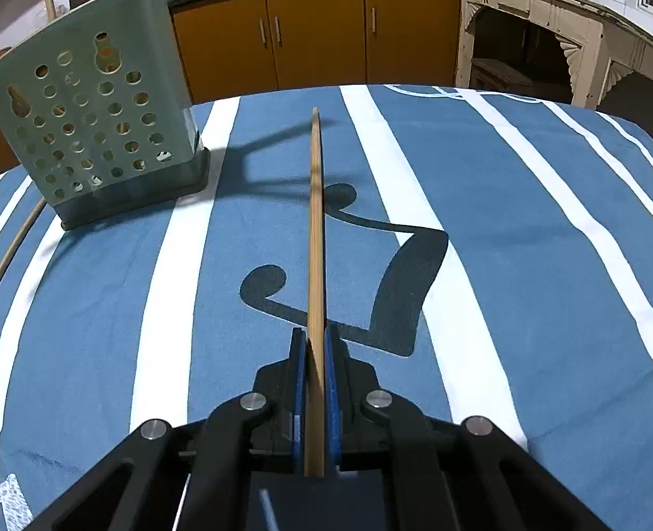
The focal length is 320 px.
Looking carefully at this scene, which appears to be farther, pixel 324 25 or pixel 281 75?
pixel 281 75

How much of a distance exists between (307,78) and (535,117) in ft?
3.749

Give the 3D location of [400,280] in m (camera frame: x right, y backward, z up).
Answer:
(0.035, -0.149, -0.007)

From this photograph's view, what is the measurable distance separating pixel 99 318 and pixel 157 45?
0.148 m

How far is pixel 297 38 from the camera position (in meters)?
1.034

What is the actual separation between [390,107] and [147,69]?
0.688 ft

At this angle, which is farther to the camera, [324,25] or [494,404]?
[324,25]

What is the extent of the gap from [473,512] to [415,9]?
143.2 centimetres

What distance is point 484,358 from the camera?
121 mm

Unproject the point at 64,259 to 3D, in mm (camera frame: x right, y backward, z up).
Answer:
(-179, -168, 2)

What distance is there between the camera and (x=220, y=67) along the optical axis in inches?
42.77

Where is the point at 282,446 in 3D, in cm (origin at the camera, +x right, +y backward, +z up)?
(-0.9, -6.4, -4.1)

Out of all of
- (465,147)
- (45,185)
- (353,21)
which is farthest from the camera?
(353,21)

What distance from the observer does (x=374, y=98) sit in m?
0.280

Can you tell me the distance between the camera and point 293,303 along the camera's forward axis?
144 millimetres

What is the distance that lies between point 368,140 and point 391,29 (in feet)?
3.887

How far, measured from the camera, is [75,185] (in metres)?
0.167

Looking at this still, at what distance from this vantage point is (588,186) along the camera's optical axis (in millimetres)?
195

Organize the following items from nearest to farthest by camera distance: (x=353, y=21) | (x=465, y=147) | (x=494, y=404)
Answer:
1. (x=494, y=404)
2. (x=465, y=147)
3. (x=353, y=21)

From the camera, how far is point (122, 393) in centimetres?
11.5

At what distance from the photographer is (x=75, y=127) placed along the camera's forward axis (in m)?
0.137

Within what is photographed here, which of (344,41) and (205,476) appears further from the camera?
(344,41)

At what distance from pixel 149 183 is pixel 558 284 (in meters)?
0.254
